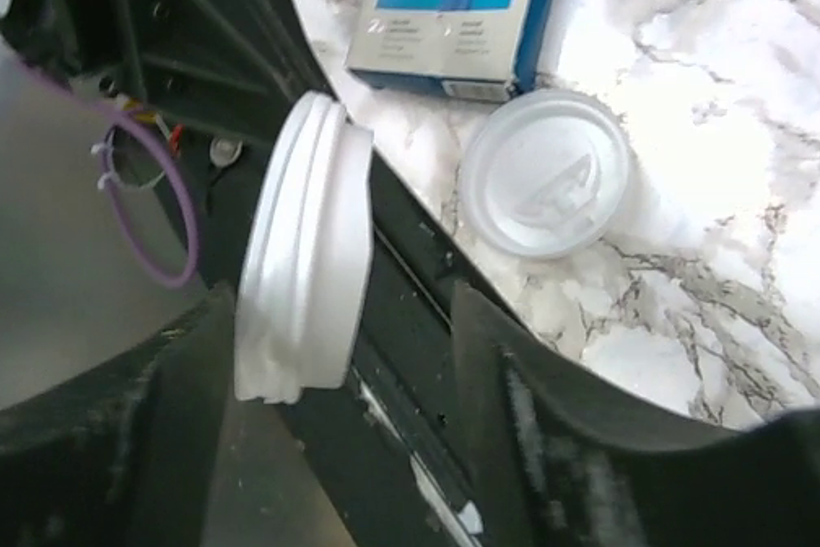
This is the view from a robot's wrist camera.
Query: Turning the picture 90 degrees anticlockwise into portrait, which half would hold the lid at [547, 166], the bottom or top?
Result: top
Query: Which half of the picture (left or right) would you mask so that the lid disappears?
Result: right
